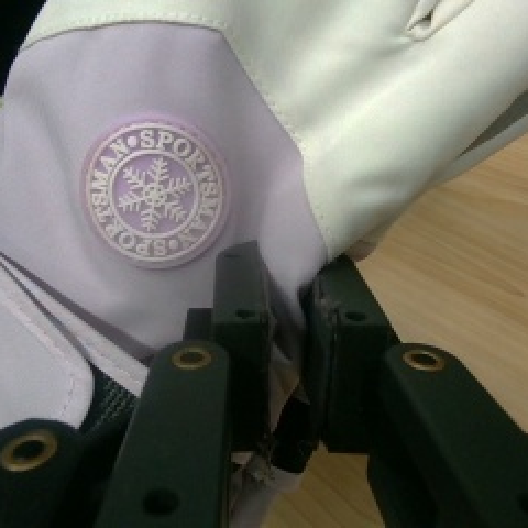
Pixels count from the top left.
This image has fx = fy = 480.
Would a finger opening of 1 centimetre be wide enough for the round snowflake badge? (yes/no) no
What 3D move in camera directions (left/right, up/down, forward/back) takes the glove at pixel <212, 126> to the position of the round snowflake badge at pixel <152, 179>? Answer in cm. left: 1.1 centimetres, down: 1.0 centimetres and forward: 0.1 centimetres
